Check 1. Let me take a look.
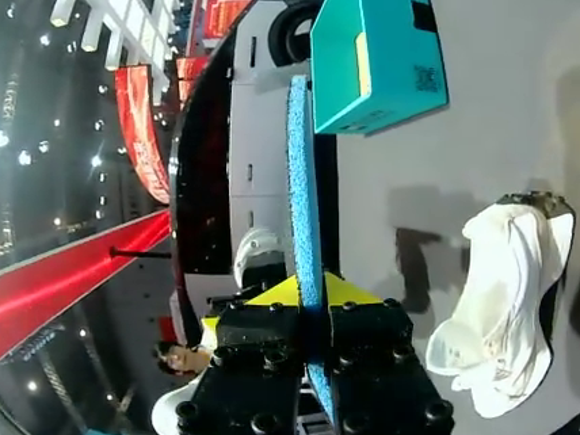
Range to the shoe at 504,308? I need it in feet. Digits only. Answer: 0.6
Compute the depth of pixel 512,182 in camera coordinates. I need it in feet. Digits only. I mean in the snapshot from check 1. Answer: 0.9
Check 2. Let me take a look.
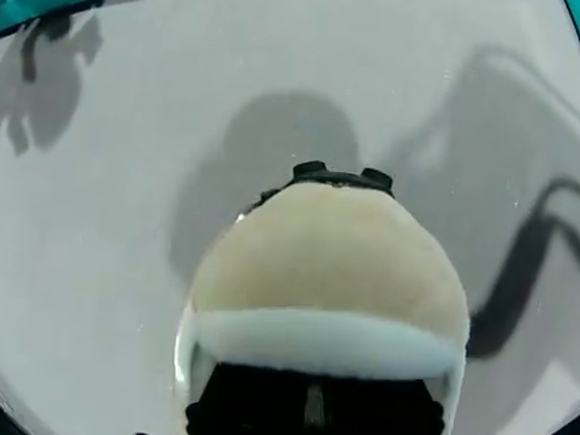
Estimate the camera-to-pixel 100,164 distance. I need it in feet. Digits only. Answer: 0.5
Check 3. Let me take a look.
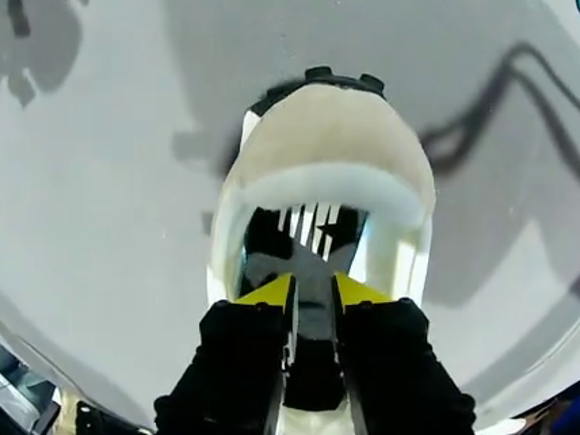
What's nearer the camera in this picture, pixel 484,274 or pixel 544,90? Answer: pixel 544,90
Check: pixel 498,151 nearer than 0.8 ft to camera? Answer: Yes.
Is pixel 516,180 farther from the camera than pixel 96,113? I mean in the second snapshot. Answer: No.
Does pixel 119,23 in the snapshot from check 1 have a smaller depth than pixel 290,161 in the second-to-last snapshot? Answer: No.
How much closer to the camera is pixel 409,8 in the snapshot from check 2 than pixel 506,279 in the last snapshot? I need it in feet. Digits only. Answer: 0.2
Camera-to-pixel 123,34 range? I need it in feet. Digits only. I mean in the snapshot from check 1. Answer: 15.9
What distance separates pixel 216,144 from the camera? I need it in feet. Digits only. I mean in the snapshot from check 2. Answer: 0.5
